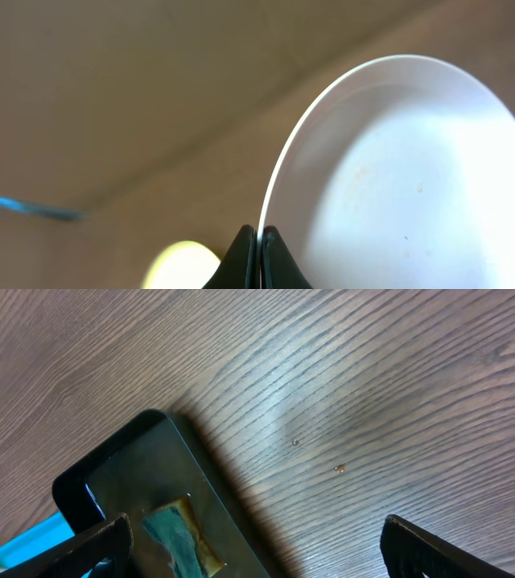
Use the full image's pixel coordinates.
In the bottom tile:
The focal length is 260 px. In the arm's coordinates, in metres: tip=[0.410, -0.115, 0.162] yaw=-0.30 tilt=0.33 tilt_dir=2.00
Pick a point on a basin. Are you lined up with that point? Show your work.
Basin: pixel (121, 474)
Going straight down, the gripper lands at: (294, 438)
Offset right in the image ~ -0.204 m
Offset up in the image ~ -0.054 m
Image right, in the arm's axes = (cos(yaw), sin(yaw)) = (cos(-0.30), sin(-0.30)) = (0.955, -0.296)
Image up, in the arm's axes = (-sin(yaw), cos(yaw)) = (0.296, 0.955)
Move = offset right * image right + offset up * image up = -0.204 * (0.955, -0.296) + (-0.054) * (0.296, 0.955) = (-0.211, 0.009) m
Target = tip + move = (0.410, -0.115) + (-0.211, 0.009) = (0.199, -0.106) m
Length of the move = sqrt((-0.211)**2 + 0.009**2) = 0.211 m
Lined up (within 0.02 m)? 0.211 >= 0.02, so no
